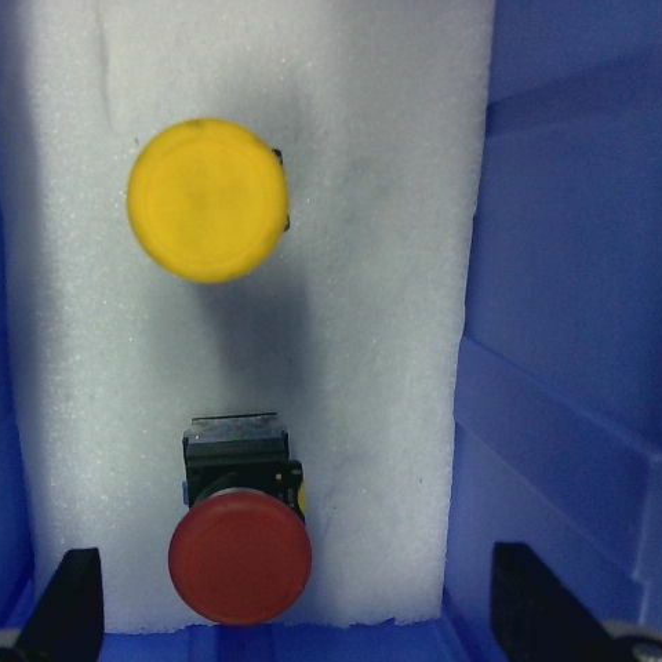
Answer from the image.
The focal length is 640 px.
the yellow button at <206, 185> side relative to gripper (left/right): Left
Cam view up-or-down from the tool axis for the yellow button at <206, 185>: Up
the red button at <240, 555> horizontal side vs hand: Left
